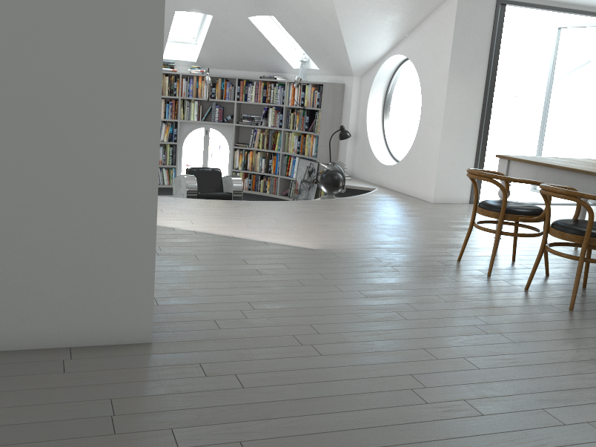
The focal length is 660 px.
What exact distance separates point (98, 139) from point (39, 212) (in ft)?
1.29

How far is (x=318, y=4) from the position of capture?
794cm

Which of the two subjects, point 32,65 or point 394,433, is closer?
point 394,433

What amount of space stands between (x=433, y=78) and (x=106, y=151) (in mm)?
5930

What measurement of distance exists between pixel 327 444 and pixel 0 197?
163 cm

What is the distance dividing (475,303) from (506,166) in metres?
1.80

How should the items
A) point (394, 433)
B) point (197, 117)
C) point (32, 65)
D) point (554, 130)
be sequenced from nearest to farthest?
point (394, 433) < point (32, 65) < point (197, 117) < point (554, 130)

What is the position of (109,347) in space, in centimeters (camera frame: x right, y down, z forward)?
(-85, 56, 293)

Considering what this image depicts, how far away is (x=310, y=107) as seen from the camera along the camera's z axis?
33.5 ft

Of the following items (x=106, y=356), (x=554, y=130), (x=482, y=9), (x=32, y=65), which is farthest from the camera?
(x=554, y=130)

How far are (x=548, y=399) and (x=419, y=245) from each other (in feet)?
9.23

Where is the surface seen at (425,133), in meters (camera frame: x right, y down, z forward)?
(1.56, -1.11, 8.13)

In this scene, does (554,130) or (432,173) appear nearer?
(432,173)

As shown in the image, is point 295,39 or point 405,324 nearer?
point 405,324

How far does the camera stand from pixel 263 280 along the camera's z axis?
4166mm

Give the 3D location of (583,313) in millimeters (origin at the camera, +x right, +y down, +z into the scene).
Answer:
(1726, 547, 4043)

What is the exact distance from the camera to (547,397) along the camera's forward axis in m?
2.82

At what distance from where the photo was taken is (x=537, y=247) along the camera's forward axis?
19.2 ft

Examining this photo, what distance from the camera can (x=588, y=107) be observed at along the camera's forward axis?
27377mm

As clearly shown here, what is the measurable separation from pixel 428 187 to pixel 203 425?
615cm

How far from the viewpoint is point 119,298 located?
9.59 feet

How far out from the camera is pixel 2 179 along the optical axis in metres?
2.65

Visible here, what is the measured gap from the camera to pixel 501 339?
3.48 m
